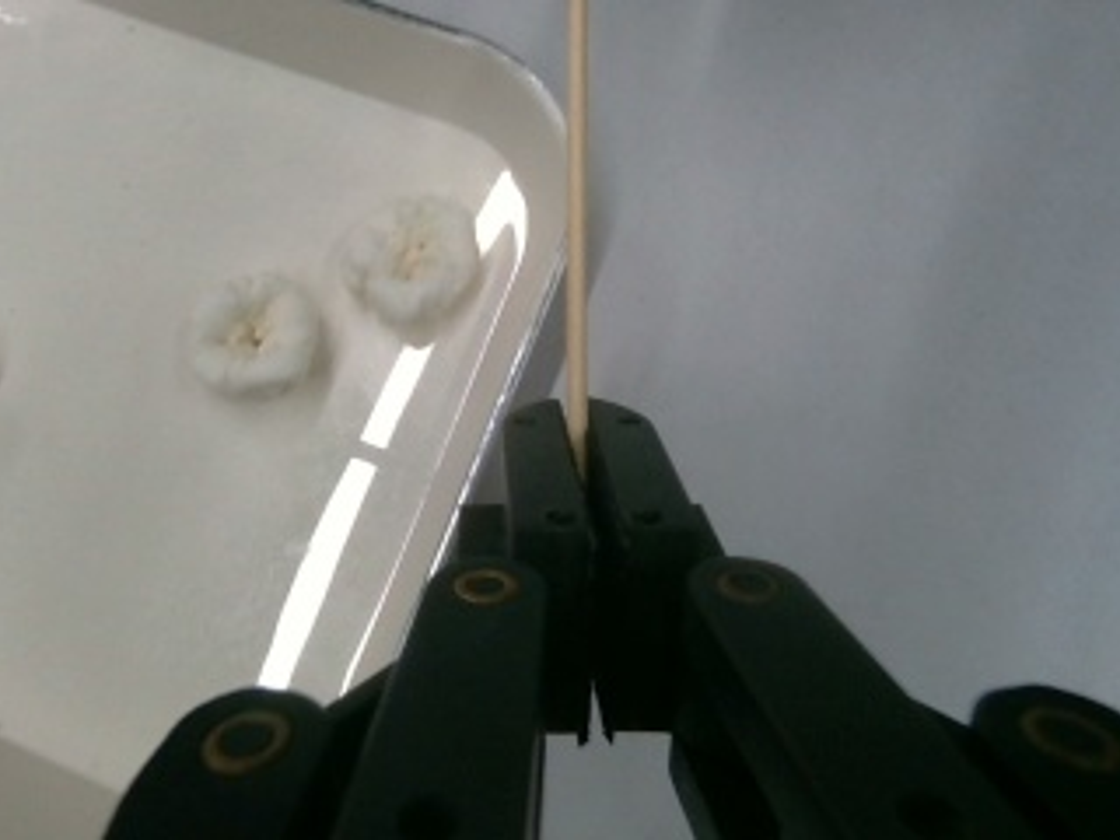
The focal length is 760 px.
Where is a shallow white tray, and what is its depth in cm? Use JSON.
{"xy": [138, 547], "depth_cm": 13.7}
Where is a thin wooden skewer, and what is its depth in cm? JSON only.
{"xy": [575, 432], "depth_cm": 9.7}
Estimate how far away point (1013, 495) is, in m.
0.129
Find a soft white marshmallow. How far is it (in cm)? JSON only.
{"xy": [257, 320], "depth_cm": 13.3}
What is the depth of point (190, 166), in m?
0.146
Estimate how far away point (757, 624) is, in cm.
6.5
